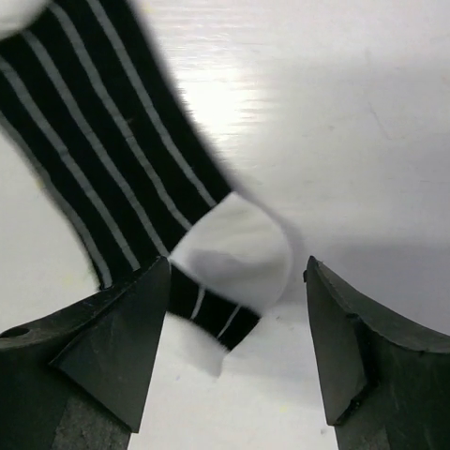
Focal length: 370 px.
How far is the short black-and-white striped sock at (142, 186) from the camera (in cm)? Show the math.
Physical size ≈ 17.7 cm
Edge pixels: (32, 22), (244, 337)
Apparent size = √((244 − 32)² + (337 − 22)²) = 380 px
Depth = focal length × physical size / apparent size = 370 × 17.7 / 380 = 17.2 cm
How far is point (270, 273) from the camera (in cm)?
17.1
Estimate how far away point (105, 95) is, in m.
0.166
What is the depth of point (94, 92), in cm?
16.7
